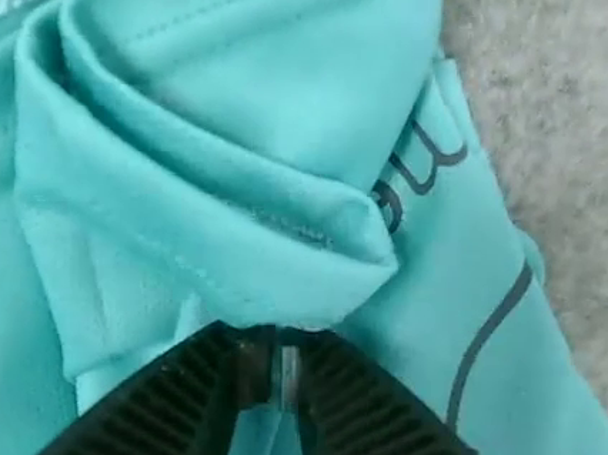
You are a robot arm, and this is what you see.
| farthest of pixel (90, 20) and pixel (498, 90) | Pixel (498, 90). |
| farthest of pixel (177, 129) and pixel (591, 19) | Pixel (591, 19). |
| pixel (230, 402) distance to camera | 11.3 centimeters. |
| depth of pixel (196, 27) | 11.8 centimeters. |
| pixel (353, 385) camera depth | 10.7 centimeters. |
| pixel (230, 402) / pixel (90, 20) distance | 7.2 centimeters. |
